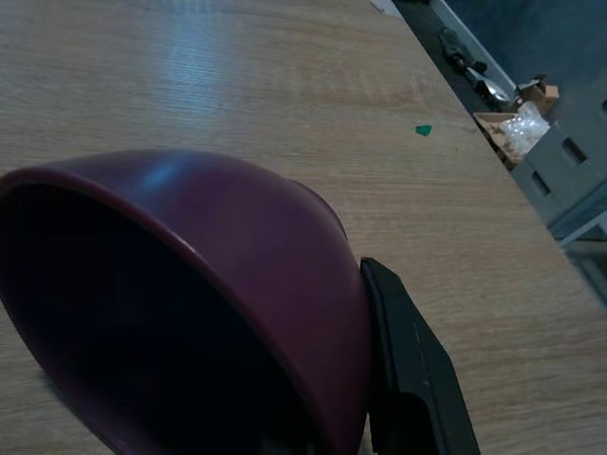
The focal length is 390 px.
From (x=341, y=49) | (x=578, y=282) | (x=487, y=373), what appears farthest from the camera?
(x=341, y=49)

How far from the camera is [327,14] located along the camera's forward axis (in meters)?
0.322

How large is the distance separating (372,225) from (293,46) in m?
0.160

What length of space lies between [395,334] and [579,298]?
0.160 metres

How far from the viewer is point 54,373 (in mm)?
93

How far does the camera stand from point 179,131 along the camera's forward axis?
0.186 meters

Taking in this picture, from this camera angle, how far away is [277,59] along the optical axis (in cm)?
25.5

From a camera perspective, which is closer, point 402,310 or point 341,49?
point 402,310

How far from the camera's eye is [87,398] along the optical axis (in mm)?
93

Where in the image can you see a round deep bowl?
[190,283]

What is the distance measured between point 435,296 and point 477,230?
5.3 cm

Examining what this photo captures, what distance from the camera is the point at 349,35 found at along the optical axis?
1.007ft

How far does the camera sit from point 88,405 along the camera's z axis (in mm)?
92

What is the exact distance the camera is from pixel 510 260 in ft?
0.614

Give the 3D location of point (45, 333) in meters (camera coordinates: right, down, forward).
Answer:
(-0.062, 0.026, 0.093)

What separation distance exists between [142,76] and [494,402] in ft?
0.726

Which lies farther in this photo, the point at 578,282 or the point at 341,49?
the point at 341,49

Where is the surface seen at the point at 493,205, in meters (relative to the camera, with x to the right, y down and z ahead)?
(0.105, -0.011, 0.213)
